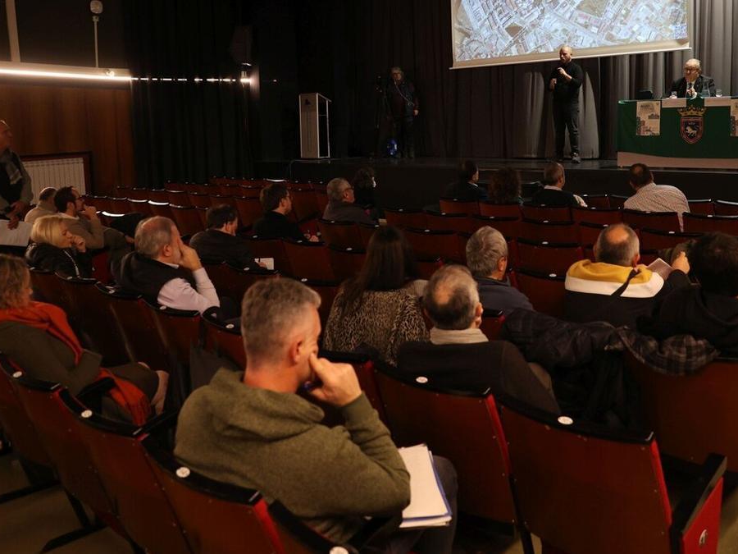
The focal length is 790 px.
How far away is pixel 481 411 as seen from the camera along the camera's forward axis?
2.14 meters

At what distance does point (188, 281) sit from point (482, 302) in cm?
165

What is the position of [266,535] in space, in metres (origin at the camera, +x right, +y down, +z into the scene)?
(-0.21, 0.52, 1.60)

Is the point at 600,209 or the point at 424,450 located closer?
the point at 424,450

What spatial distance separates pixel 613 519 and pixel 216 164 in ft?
39.3

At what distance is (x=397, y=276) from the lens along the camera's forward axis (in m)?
3.17

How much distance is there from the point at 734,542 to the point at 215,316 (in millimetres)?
2028

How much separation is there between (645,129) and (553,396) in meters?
7.54

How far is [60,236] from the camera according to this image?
4.61 meters

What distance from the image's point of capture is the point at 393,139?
1316cm

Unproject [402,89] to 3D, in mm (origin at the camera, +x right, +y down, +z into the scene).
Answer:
(530, -2998, 12595)

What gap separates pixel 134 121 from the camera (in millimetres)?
12180

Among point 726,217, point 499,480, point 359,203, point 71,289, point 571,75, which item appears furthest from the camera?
point 571,75

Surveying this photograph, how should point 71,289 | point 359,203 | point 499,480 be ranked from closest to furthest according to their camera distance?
point 499,480 < point 71,289 < point 359,203

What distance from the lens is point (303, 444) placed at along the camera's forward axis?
1.69 metres

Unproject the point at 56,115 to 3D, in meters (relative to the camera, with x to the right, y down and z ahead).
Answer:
(-4.46, -2.31, 11.26)

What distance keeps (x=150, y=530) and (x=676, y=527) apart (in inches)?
52.4

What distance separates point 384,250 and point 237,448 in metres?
1.55

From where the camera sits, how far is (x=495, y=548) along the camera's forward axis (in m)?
2.65

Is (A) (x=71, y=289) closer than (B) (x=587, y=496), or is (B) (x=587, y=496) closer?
(B) (x=587, y=496)

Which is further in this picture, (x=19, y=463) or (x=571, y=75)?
(x=571, y=75)

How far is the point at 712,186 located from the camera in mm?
8547

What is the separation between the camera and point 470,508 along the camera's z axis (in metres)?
2.38
